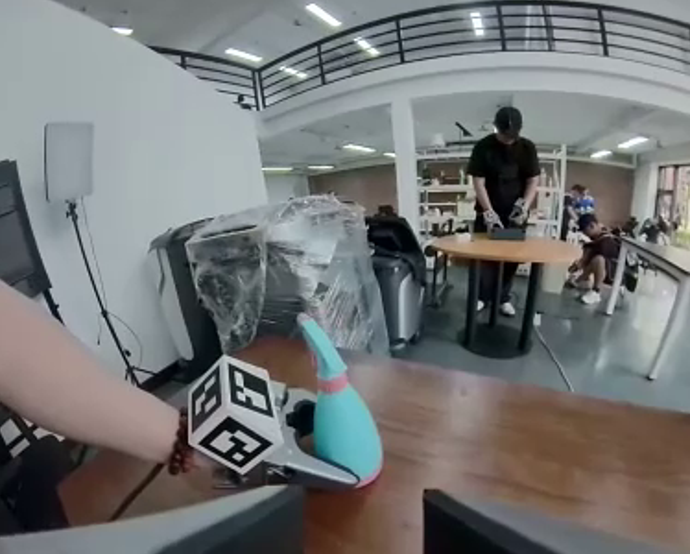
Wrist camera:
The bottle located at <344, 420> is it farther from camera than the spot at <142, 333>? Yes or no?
no
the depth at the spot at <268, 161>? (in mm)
5339 mm
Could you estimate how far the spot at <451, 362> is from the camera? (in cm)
164.9 cm
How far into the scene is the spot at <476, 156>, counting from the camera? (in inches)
77.7 in
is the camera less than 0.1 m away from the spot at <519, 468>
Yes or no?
no
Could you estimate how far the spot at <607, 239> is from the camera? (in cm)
218.2 cm
